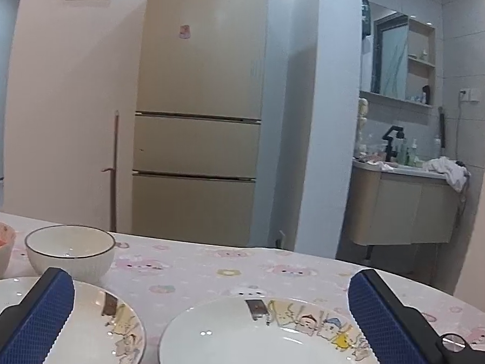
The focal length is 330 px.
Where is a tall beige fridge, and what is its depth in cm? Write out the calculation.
Position in the image: (204, 30)
Endpoints: (138, 86), (261, 96)
Span in the image = √((261 − 138)² + (96 − 86)²) = 123 px
Physical span ≈ 50.9 cm
Depth = focal length × physical span / span in the image = 330 × 50.9 / 123 = 136.6 cm
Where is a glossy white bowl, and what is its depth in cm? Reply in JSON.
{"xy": [66, 245], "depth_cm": 41.6}
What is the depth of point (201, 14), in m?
1.277
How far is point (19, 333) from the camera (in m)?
0.067
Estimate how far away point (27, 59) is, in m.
1.697
